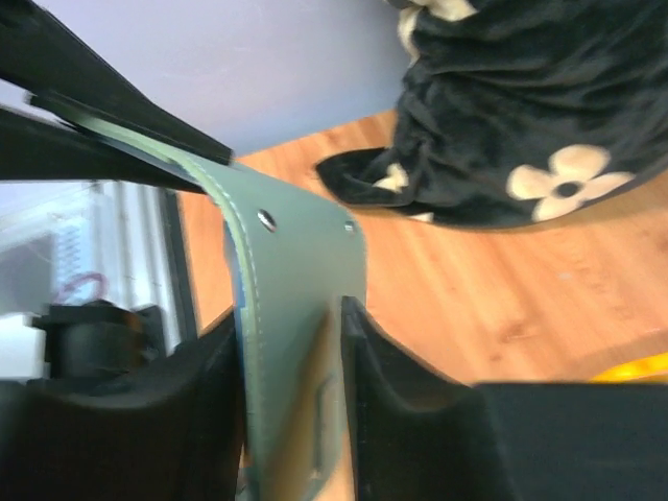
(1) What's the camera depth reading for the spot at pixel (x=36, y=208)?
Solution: 560 millimetres.
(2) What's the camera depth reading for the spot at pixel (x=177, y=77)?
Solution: 493 millimetres.
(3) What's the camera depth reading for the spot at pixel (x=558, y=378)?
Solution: 391 millimetres.
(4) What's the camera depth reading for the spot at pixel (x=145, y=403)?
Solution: 60 millimetres.
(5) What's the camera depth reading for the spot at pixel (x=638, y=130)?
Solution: 364 millimetres.
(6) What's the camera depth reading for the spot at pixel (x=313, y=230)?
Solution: 146 millimetres.
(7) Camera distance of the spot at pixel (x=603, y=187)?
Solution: About 424 millimetres.
